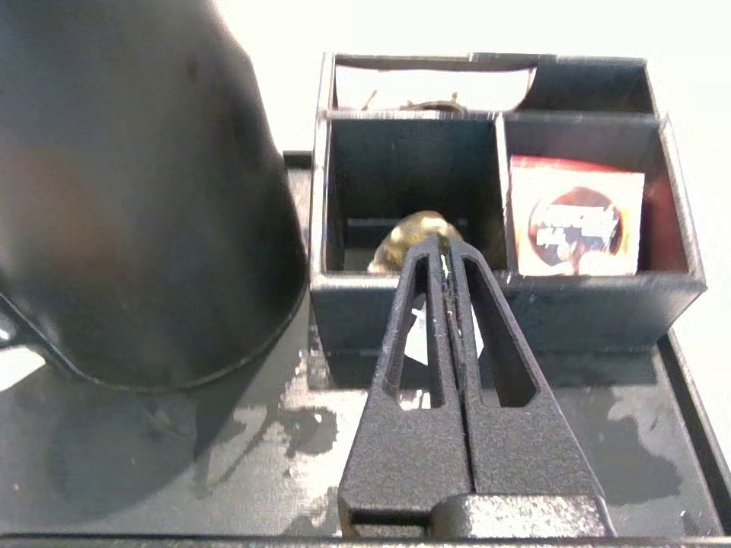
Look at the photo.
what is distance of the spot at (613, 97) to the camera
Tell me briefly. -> The camera sees the spot at (613, 97) at a depth of 246 mm.
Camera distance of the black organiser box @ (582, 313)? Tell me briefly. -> From the lens, the black organiser box @ (582, 313) is about 211 mm away.
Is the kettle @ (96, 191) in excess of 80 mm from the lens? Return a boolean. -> True
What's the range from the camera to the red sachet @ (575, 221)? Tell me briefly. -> From the lens, the red sachet @ (575, 221) is about 237 mm away.
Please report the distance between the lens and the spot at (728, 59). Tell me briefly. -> Seen from the camera, the spot at (728, 59) lies at a depth of 381 mm.
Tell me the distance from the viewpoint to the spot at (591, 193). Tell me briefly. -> From where the picture was taken, the spot at (591, 193) is about 237 mm away.
